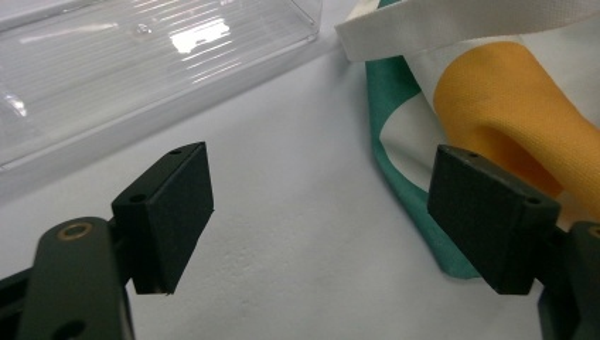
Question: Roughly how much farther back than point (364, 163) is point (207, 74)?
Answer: 1.2 in

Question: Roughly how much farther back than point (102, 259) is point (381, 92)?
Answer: 5.3 in

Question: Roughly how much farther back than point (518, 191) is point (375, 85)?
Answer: 5.0 in

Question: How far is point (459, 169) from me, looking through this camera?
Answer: 3.6 in

